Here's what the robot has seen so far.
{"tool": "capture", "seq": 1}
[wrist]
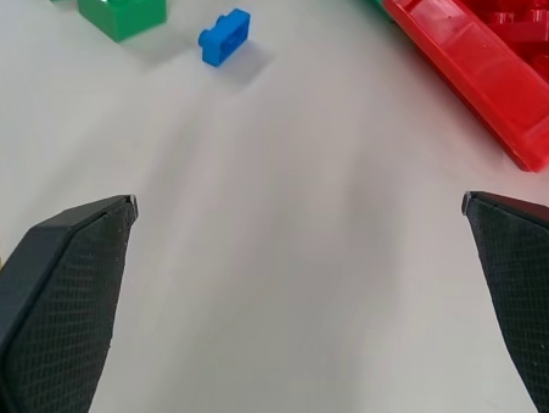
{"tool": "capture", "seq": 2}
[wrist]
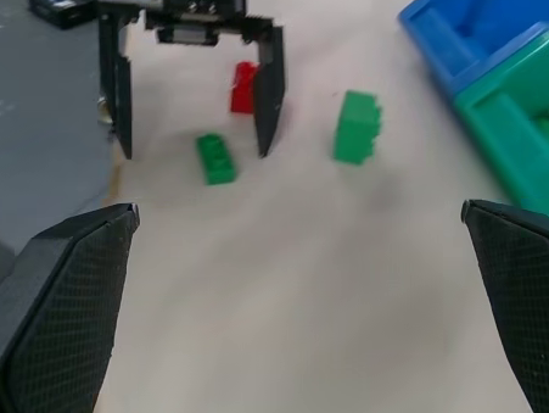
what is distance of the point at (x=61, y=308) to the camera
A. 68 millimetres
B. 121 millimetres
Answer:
A. 68 millimetres
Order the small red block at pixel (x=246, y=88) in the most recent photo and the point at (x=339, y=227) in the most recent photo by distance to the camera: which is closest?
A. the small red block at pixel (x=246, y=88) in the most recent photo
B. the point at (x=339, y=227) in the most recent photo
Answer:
B. the point at (x=339, y=227) in the most recent photo
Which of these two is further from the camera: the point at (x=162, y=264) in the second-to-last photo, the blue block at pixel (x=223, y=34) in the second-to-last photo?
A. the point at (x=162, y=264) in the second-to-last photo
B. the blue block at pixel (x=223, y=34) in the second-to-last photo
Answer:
B. the blue block at pixel (x=223, y=34) in the second-to-last photo
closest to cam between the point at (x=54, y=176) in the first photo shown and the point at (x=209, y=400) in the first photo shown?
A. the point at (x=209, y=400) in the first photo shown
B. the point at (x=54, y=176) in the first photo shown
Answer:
A. the point at (x=209, y=400) in the first photo shown
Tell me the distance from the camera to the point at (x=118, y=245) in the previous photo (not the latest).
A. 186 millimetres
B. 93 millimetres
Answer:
B. 93 millimetres
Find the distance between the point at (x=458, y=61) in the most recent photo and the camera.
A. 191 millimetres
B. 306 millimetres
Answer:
B. 306 millimetres
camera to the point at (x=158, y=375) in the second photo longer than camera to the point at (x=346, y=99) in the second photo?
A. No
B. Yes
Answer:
A. No
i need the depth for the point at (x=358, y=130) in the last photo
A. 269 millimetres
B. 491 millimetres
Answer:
A. 269 millimetres
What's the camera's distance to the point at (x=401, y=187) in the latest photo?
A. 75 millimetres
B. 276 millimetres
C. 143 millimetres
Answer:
B. 276 millimetres
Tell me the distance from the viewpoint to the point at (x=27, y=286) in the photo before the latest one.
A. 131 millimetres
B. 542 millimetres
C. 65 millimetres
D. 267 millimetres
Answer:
C. 65 millimetres
